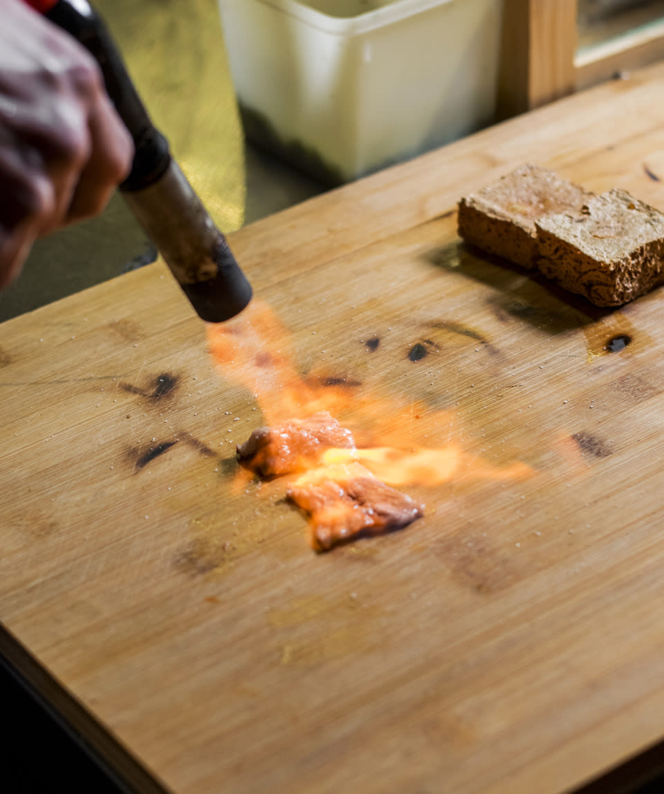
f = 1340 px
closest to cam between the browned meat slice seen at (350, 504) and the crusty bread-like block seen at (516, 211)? The browned meat slice
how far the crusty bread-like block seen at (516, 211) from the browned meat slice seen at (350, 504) Around 20.2 cm
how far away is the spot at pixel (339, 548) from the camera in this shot Around 52.7 cm
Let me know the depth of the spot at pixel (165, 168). Around 47.9 cm
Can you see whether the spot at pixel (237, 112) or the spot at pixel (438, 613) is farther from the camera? The spot at pixel (237, 112)
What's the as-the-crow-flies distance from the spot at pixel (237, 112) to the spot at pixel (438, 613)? Around 42.0 cm
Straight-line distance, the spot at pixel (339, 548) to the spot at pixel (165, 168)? Around 16.2 cm
